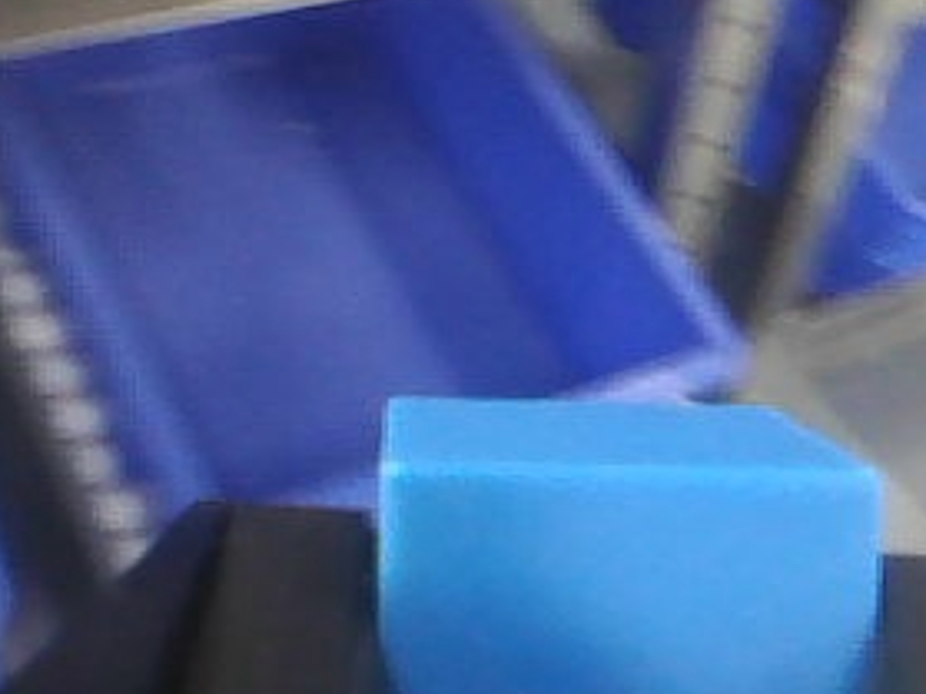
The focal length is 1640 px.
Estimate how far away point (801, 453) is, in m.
0.109
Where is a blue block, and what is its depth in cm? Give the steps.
Location: (628, 589)
Endpoints: (394, 681), (856, 691)
Size in pixels = √((856 - 394)² + (691 - 681)²) = 462 px
Physical size ≈ 3.1 cm
Distance from the camera = focal length × physical size / size in pixels = 1640 × 3.1 / 462 = 11.0 cm
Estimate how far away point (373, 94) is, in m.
1.239
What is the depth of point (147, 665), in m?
0.093
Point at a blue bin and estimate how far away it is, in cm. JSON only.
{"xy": [303, 220], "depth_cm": 115.5}
